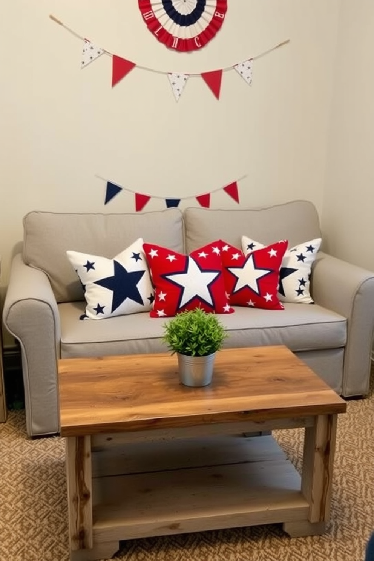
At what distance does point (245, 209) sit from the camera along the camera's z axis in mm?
3057

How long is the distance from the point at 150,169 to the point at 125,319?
961 millimetres

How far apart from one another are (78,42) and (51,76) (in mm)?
218

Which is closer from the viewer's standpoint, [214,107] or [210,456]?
[210,456]

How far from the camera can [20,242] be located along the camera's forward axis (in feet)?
9.45

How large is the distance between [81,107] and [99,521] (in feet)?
6.71

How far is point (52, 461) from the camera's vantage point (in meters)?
2.07

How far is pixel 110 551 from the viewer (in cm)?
157

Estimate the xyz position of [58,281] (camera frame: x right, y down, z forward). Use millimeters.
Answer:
(-618, 3, 2637)

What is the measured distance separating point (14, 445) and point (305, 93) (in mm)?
2387

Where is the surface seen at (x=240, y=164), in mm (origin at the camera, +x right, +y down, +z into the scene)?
(304, -660, 3117)

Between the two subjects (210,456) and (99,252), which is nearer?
(210,456)

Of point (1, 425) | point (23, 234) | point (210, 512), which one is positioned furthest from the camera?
point (23, 234)

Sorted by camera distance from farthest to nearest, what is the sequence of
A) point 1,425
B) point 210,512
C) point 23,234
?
point 23,234 → point 1,425 → point 210,512

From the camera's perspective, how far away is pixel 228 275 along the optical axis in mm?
2648

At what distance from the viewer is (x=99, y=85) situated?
9.29 feet

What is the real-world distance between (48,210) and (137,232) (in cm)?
53

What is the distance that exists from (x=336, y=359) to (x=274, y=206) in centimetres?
97

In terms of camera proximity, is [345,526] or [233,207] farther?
[233,207]

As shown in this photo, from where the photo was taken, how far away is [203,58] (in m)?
2.93

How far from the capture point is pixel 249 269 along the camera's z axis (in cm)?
263

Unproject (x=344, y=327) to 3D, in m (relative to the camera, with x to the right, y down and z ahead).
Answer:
(0.71, 0.21, 2.49)

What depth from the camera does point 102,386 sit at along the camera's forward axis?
165 cm
